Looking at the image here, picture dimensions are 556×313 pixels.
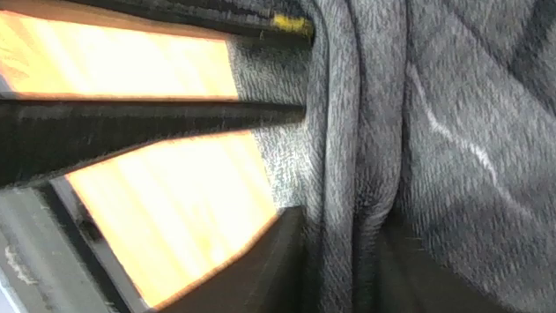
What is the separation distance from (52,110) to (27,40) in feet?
0.590

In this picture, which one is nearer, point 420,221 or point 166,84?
point 420,221

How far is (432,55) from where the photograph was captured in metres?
0.115

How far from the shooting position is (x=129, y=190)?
0.248m

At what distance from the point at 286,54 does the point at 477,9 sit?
4.7 centimetres

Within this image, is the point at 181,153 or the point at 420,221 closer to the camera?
the point at 420,221

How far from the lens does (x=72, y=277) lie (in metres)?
0.324

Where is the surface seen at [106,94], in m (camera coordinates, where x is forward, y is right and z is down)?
(0.232, -0.067, -0.024)

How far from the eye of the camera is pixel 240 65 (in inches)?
5.87

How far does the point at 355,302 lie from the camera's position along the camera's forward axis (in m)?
0.130

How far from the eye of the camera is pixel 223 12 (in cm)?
11.9

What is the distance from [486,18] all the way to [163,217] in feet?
0.537

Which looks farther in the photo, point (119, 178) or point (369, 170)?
point (119, 178)

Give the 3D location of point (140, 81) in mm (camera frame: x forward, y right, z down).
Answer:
(212, -49, -27)

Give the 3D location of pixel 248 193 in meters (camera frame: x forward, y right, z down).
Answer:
(0.192, -0.009, 0.012)

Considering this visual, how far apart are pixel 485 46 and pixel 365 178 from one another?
3.8 cm

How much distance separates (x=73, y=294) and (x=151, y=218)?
0.118 meters

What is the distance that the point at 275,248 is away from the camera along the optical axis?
113 millimetres

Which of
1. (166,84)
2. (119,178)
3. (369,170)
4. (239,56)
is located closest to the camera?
(369,170)

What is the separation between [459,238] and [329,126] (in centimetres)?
3.9

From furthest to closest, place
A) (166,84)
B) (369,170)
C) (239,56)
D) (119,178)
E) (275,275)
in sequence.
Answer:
(119,178), (166,84), (239,56), (369,170), (275,275)

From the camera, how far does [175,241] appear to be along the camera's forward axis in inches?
9.34

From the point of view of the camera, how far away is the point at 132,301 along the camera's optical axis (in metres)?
0.303
